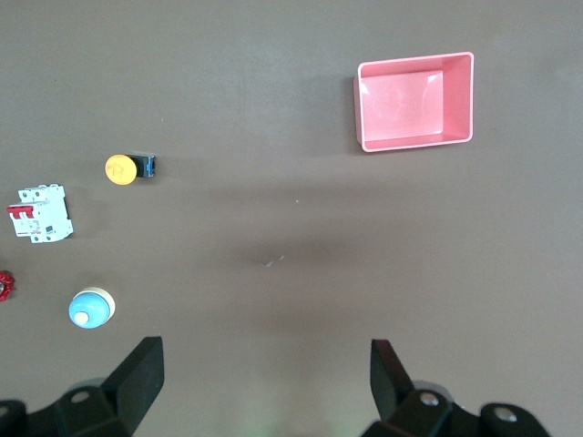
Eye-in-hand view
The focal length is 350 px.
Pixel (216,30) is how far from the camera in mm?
480 millimeters
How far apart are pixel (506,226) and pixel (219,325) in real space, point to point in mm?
496 millimeters
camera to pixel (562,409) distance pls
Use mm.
657 millimeters
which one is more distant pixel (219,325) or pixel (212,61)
pixel (219,325)
